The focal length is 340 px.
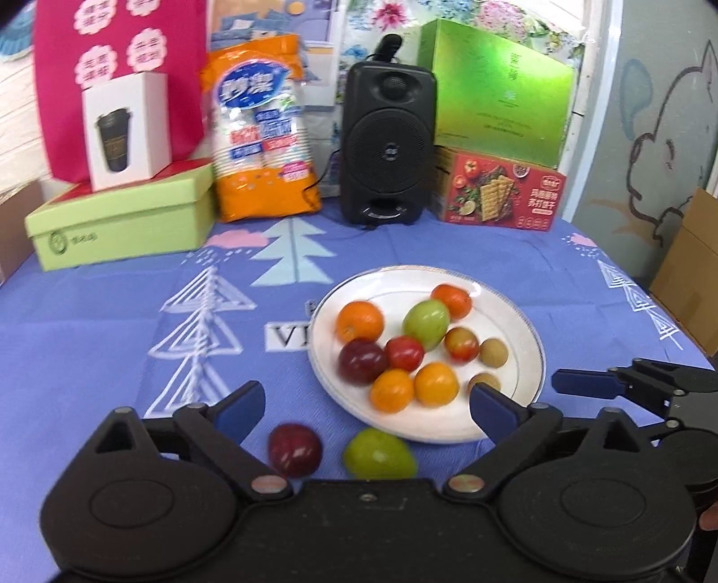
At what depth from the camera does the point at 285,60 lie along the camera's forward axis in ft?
1.167

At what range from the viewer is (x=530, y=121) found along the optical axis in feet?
1.453

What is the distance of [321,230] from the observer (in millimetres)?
430

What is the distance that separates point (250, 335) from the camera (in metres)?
0.278

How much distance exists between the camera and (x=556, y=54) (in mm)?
418

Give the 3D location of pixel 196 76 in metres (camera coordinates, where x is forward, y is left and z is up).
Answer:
(0.327, 0.232, 0.313)

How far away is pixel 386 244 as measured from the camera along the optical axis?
0.417 metres

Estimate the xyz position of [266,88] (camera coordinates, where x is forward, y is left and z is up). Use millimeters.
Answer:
(350, 131, 283)

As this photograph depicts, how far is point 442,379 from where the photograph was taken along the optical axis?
229mm

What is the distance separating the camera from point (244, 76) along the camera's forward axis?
327 mm

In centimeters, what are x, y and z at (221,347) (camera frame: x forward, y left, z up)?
(26.2, 12.4, -3.4)

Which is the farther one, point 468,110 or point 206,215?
point 468,110

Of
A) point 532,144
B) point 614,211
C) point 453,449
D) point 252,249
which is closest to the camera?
point 453,449

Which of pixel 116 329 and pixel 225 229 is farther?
pixel 225 229

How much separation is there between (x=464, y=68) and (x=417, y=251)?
0.955ft

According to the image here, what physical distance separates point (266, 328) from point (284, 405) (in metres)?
0.082

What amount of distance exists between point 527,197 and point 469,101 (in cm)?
17.9

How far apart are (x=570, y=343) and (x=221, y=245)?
1.387 ft

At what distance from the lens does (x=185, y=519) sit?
0.043 meters

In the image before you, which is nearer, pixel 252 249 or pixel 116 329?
pixel 116 329

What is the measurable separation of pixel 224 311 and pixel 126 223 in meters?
0.191

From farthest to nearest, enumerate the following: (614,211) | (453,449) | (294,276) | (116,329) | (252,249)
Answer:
(614,211) > (252,249) > (294,276) > (116,329) > (453,449)

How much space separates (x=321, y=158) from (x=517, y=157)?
0.324 meters
